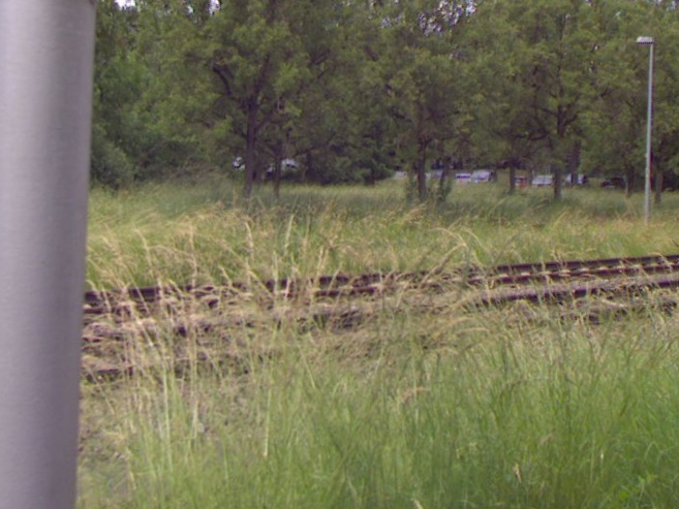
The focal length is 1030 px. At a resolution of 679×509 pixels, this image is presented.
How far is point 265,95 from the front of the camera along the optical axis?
2777cm

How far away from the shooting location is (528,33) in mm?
35332

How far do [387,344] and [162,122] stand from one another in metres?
17.0

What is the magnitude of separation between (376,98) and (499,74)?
4.49 meters

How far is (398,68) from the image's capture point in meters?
30.4

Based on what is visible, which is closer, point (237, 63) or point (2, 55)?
point (237, 63)

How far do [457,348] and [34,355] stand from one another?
150 inches

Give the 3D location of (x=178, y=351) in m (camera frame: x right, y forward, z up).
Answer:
(-1.48, 9.30, -0.85)

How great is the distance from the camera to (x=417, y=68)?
29.9 m

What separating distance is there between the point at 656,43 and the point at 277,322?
29.6 m

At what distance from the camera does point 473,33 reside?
102 ft

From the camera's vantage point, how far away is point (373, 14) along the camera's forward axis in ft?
105

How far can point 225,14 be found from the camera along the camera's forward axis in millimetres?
25109

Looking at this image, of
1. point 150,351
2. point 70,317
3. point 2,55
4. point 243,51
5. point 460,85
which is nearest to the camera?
point 150,351

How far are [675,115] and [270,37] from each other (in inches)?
843

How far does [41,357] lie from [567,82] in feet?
94.8

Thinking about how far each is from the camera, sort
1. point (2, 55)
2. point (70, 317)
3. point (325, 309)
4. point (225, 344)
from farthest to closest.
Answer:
point (2, 55), point (325, 309), point (70, 317), point (225, 344)

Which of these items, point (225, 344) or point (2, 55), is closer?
point (225, 344)

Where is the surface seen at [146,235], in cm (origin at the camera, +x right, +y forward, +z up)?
(-351, 1838, 32)

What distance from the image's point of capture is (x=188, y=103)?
2479cm

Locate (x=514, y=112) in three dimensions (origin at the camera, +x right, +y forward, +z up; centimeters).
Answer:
(605, 3622, 481)

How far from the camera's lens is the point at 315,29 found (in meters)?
26.6

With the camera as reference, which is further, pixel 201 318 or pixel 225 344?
pixel 201 318
